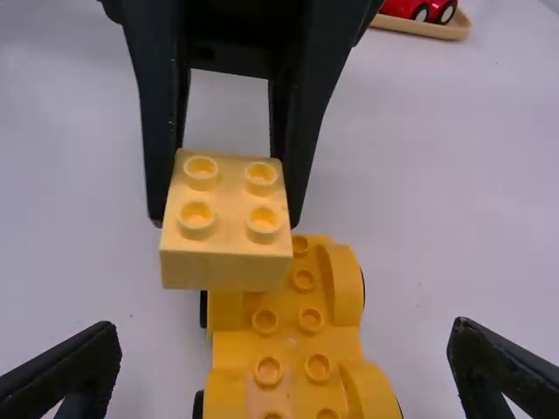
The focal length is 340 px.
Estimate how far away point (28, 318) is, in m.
0.130
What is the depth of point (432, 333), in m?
0.147
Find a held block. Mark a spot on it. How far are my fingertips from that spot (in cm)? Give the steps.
Where the fingertips would meet: pixel (283, 339), depth ~ 9.5 cm
Held block: pixel (225, 223), depth ~ 8.7 cm
Ahead = object depth - fingertip depth = 8.7 - 9.5 = -0.8 cm
Right of the fingertips ~ -1.5 cm
Down from the fingertips ~ -3.2 cm
Straight-line distance = sqrt(ahead**2 + right**2 + down**2) = sqrt((-0.8)**2 + (-1.5)**2 + (-3.2)**2) = 3.6 cm
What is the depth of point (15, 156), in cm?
18.3
